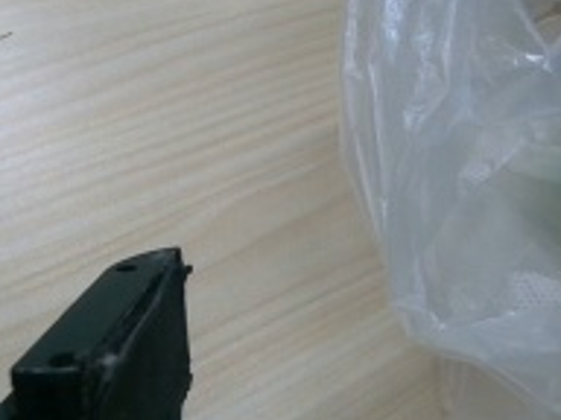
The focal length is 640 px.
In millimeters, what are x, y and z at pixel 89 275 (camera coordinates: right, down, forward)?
(-56, 20, 192)

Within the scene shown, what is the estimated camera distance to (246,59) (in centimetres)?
26.9

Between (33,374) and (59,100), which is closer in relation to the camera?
(33,374)

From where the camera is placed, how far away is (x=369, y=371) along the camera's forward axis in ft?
0.572

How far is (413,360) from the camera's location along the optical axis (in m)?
0.178

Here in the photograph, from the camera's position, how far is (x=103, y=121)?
0.238 metres

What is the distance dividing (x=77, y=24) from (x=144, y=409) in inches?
9.09

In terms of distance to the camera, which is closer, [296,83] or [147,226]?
[147,226]

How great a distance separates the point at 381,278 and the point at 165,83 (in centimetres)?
11.9

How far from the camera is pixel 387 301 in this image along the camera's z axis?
19.1 centimetres

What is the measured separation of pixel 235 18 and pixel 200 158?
0.301 ft

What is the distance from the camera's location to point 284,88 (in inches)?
10.16

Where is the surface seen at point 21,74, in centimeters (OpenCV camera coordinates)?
(-9.7, -5.1, 25.2)

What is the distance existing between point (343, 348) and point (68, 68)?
0.515 feet

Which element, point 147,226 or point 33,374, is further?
point 147,226

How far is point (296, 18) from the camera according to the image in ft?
0.963

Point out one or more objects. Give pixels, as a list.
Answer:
- bag (480, 185)

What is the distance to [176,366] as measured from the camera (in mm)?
96
